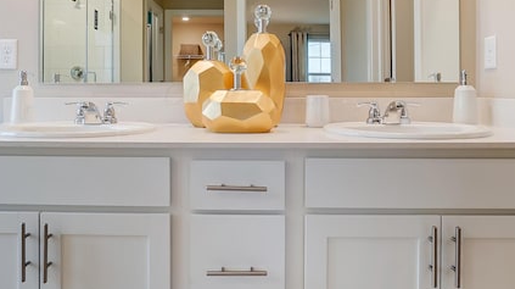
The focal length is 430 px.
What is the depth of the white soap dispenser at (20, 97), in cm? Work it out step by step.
Edges: (24, 70), (19, 123)
Actual span ≈ 18.2 cm
Apparent span = √((24 − 19)² + (123 − 70)²) = 53 px
Depth = focal length × actual span / apparent span = 430 × 18.2 / 53 = 147.7 cm
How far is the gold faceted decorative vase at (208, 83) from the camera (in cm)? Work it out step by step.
Edges: (221, 41), (187, 119)
Actual span ≈ 29.9 cm
Apparent span = √((221 − 187)² + (119 − 41)²) = 85 px
Depth = focal length × actual span / apparent span = 430 × 29.9 / 85 = 151.3 cm
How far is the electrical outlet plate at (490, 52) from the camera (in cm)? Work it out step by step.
Edges: (490, 35), (490, 69)
Actual span ≈ 11.9 cm
Apparent span = 69 − 35 = 34 px
Depth = focal length × actual span / apparent span = 430 × 11.9 / 34 = 150.5 cm
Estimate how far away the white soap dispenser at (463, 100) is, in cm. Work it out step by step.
Edges: (465, 69), (465, 124)
Actual span ≈ 18.5 cm
Apparent span = 124 − 69 = 55 px
Depth = focal length × actual span / apparent span = 430 × 18.5 / 55 = 144.6 cm
